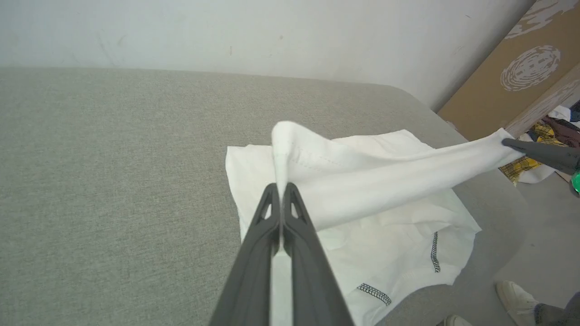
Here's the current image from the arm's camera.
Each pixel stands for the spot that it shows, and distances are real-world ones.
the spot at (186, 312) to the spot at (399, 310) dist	0.20 metres.
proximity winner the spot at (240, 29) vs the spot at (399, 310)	The spot at (399, 310).
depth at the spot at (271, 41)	0.57 metres.
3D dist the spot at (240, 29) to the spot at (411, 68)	0.67 metres.
